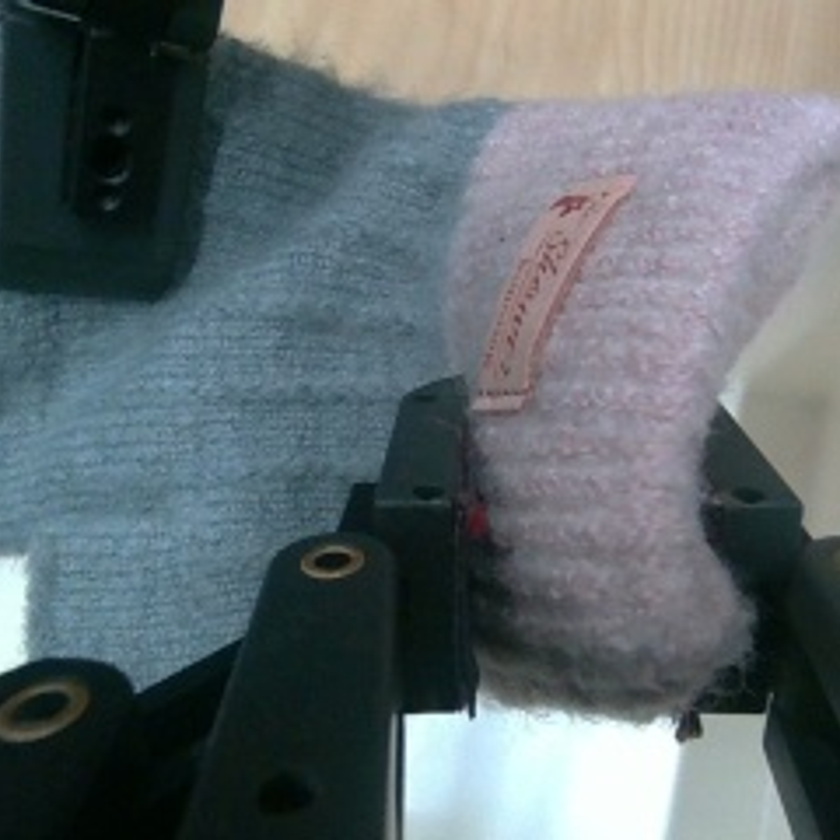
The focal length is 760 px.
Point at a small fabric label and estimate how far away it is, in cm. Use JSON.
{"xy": [547, 292], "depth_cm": 9.2}
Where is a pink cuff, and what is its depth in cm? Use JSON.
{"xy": [617, 435], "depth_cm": 8.2}
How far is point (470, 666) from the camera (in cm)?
8.2
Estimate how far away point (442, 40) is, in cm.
37.3
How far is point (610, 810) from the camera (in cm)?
23.7
